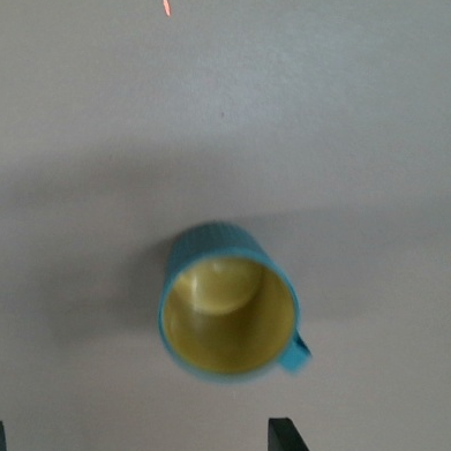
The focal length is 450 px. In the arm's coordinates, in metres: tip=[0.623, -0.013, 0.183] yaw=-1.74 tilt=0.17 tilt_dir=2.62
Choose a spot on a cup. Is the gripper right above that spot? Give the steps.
Cup: pixel (228, 306)
Where the gripper would land: (164, 273)
Gap right in the image ≈ 0.051 m
Gap up in the image ≈ -0.028 m
Image right, in the arm's axes = (cos(yaw), sin(yaw)) = (cos(-1.74), sin(-1.74)) = (-0.168, -0.986)
Image up, in the arm's axes = (-sin(yaw), cos(yaw)) = (0.986, -0.168)
Move = gap right × image right + gap up × image up = 0.051 × (-0.168, -0.986) + (-0.028) × (0.986, -0.168) = (-0.036, -0.046) m
Goal = tip + move = (0.623, -0.013) + (-0.036, -0.046) = (0.587, -0.059) m
Distance to move = √((-0.036)² + (-0.046)²) = 0.058 m
Lined up (within 0.02 m)? 0.058 ≥ 0.02, so no
